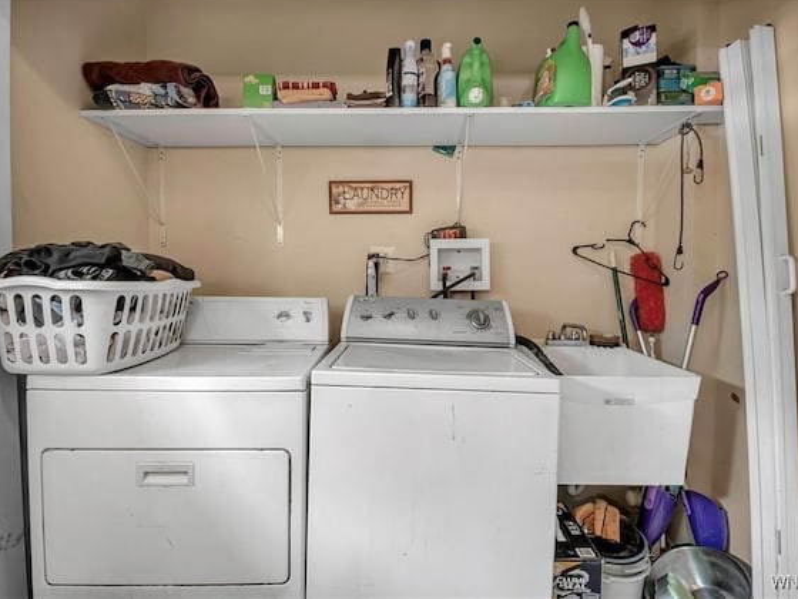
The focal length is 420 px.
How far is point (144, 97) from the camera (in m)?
1.530
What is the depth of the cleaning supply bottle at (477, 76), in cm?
154.9
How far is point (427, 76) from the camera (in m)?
1.618
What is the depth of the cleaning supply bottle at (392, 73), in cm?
155.4
